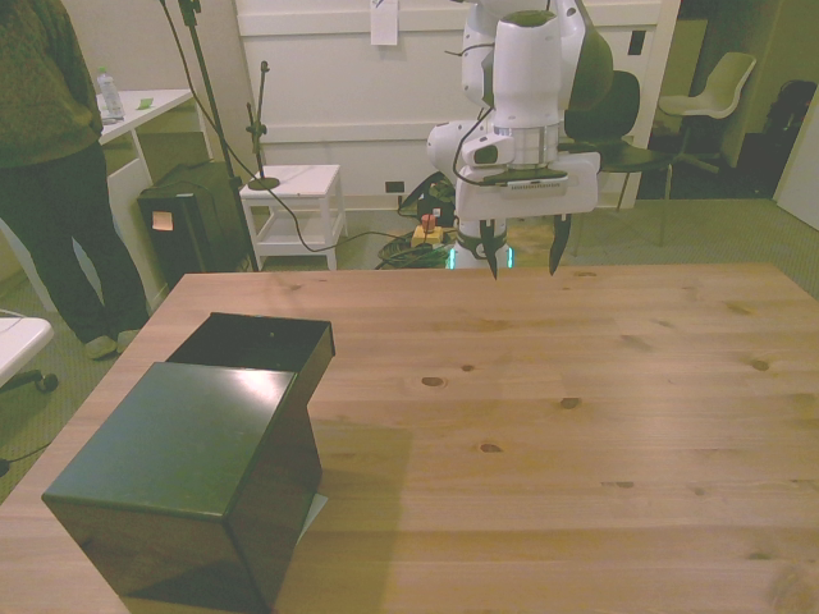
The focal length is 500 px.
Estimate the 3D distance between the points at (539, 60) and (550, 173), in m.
0.144
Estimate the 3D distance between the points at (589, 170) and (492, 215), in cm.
14.0
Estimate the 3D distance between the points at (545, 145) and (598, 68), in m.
0.137
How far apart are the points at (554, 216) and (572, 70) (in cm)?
19.2
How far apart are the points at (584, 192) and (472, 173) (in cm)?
15.7
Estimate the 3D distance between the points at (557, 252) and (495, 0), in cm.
41.7
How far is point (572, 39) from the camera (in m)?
0.678
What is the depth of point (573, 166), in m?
0.672
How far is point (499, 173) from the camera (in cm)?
66.8
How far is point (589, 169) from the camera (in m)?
0.673
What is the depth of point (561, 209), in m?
0.698
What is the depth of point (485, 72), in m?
0.670
